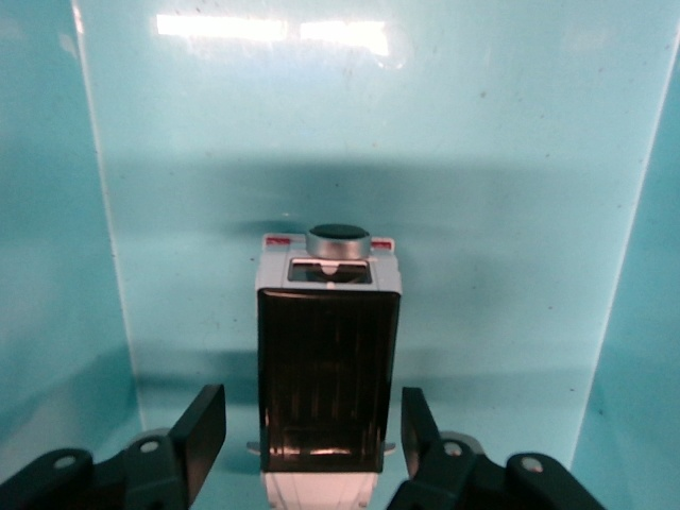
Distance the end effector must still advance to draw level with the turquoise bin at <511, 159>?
0.4 in forward.
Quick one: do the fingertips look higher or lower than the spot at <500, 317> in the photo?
The fingertips are lower in the photo.
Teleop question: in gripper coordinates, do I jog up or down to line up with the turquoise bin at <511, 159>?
The gripper should go up.
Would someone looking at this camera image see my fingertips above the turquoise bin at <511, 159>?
No.
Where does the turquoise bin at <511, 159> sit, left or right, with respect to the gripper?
My answer: right.
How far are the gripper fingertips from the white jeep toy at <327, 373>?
I'd put it at 1.6 in.
